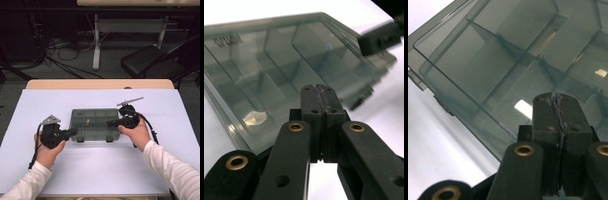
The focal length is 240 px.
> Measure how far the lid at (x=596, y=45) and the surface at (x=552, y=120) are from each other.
Best guess: 5.2 inches.
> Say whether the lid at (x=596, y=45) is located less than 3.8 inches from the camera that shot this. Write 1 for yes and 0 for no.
0
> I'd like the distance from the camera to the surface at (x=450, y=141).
I'd say 8.7 inches.
